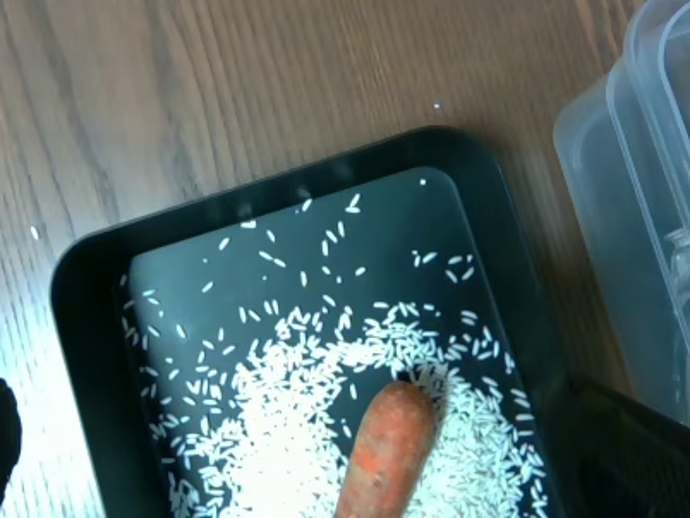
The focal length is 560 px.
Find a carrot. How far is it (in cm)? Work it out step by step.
Location: (395, 434)
Endpoints: (356, 444), (420, 468)
Size in pixels = sqrt((420 - 356)^2 + (468 - 444)^2) = 68 px
Physical size: about 2.7 cm
Depth = focal length * physical size / size in pixels = 560 * 2.7 / 68 = 22.2 cm
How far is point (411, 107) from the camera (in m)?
0.25
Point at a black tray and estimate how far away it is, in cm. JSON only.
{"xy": [105, 361], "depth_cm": 25.1}
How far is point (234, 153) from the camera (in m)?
0.26
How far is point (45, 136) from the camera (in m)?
0.28
